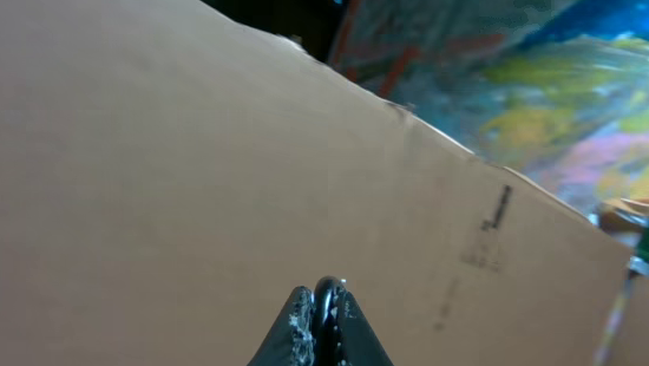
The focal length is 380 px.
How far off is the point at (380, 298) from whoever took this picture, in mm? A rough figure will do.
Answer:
444
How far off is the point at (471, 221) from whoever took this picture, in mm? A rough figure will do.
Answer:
517
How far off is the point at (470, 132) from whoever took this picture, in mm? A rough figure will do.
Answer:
1381
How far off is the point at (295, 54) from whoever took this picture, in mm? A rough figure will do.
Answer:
326
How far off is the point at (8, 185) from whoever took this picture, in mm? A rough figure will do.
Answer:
236
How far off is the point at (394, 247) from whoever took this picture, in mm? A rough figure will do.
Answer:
440
